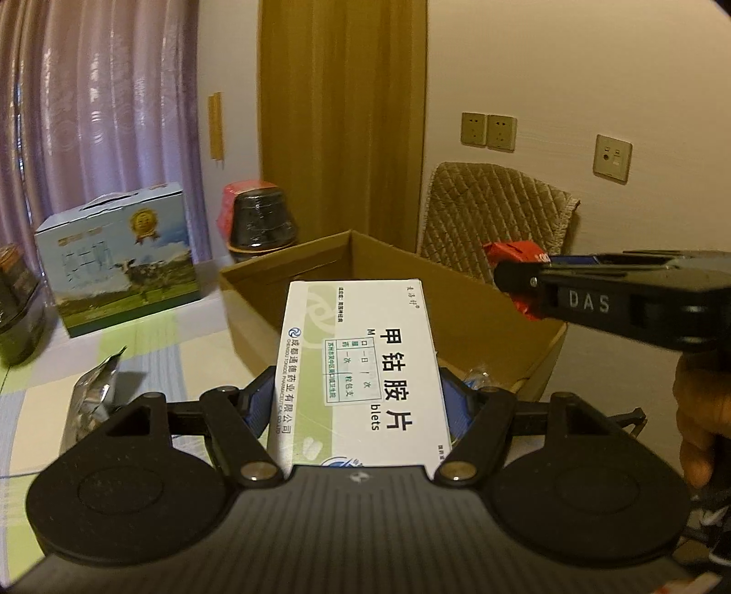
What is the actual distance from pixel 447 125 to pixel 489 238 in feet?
1.147

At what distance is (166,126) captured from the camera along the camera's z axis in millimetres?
1114

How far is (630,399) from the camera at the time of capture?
1.985ft

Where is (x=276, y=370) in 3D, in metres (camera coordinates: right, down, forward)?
(-0.035, 0.033, 0.137)

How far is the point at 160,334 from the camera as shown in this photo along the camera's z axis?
1.555 feet

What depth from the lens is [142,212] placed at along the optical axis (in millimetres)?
446

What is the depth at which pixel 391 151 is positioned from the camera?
2.925 ft

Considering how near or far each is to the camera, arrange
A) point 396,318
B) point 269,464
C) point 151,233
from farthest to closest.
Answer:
point 151,233 → point 396,318 → point 269,464

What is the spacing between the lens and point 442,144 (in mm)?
892

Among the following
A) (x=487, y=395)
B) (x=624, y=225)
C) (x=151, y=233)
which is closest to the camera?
(x=487, y=395)

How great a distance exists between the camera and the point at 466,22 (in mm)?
672

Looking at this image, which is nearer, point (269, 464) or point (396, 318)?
point (269, 464)

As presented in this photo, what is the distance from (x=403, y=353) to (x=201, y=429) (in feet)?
0.288

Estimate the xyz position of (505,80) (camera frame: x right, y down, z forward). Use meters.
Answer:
(0.358, -0.515, 0.663)

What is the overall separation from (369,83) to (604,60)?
579 mm

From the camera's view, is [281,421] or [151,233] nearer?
[281,421]

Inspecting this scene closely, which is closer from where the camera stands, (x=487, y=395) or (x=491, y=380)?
(x=487, y=395)

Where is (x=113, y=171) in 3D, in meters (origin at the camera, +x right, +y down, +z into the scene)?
(-1.004, -0.488, 1.069)

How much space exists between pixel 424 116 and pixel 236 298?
0.828 metres

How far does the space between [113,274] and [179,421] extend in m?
0.512

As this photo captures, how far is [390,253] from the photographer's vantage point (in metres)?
0.452

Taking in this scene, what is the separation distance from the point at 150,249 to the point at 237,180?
1.481ft

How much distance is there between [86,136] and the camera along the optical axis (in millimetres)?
943
